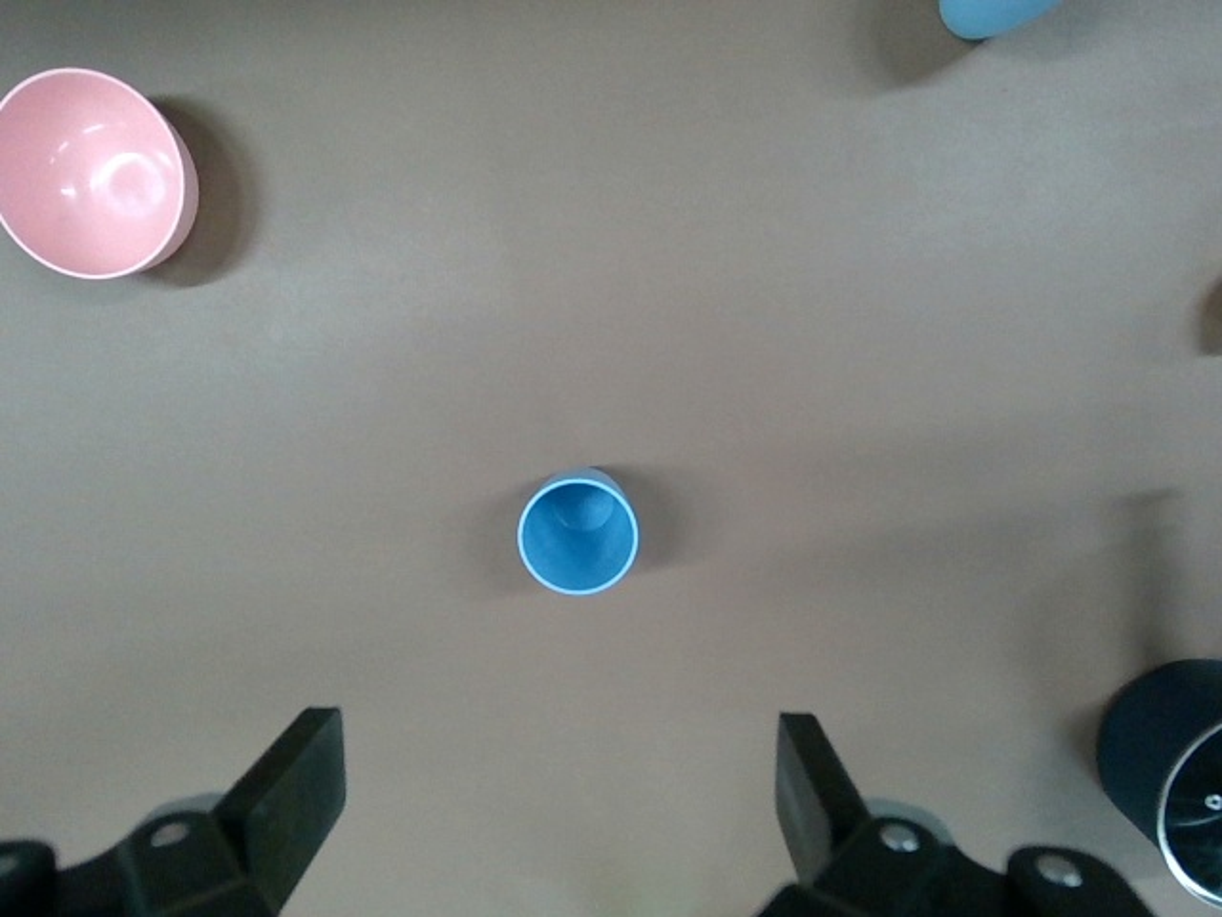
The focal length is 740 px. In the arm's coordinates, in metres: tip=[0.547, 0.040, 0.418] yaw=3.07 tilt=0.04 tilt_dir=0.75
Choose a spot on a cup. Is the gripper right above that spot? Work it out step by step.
Cup: at (579, 533)
Going straight down, the gripper lands at: (611, 460)
Gap right in the picture ≈ -0.025 m
Gap up in the picture ≈ -0.057 m
Picture right, in the arm's axes = (cos(yaw), sin(yaw)) = (cos(3.07), sin(3.07)) = (-0.997, 0.072)
Picture up, in the arm's axes = (-sin(yaw), cos(yaw)) = (-0.072, -0.997)
Move = gap right × picture right + gap up × picture up = -0.025 × (-0.997, 0.072) + (-0.057) × (-0.072, -0.997) = (0.029, 0.055) m
New position = tip + move = (0.547, 0.040) + (0.029, 0.055) = (0.576, 0.095) m
Length of the move = √(0.029² + 0.055²) = 0.062 m
Lined up (within 0.02 m)? 0.062 ≥ 0.02, so no
